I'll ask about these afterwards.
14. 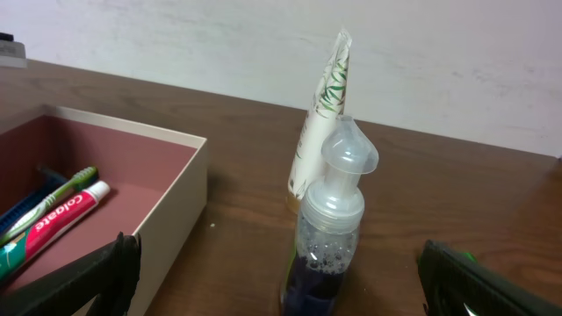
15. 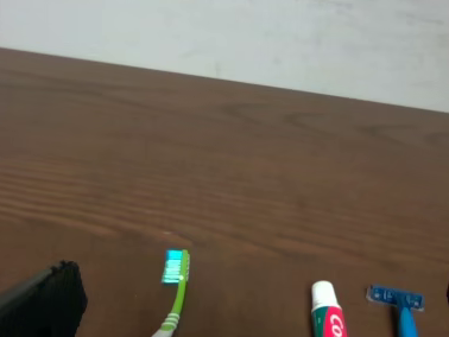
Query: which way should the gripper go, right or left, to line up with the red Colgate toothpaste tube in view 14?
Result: Left
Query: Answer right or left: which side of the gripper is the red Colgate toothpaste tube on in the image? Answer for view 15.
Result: Right
